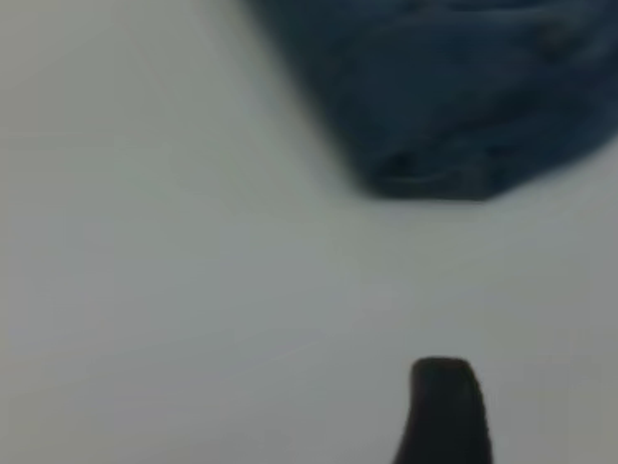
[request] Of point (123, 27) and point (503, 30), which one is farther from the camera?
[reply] point (123, 27)
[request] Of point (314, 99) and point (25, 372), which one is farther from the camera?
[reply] point (314, 99)
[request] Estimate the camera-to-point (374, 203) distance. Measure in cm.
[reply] around 53.5 cm
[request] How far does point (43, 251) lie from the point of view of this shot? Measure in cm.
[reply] around 51.6 cm
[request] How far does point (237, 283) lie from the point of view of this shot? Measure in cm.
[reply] around 50.6 cm
